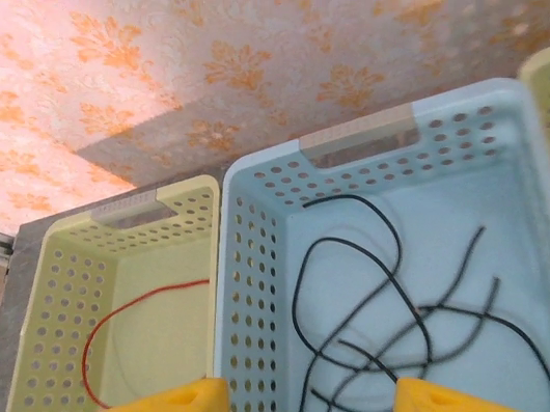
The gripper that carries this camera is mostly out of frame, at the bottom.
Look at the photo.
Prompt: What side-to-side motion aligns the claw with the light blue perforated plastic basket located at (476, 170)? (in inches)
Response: 4.9 inches to the right.

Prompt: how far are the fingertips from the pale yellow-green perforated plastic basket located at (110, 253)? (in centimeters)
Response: 40.1 centimeters.

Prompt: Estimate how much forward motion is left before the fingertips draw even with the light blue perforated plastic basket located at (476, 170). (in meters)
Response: 0.228 meters.

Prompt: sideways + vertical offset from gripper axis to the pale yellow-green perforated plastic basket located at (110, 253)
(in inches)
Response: 8.5 inches to the left, 4.9 inches down.

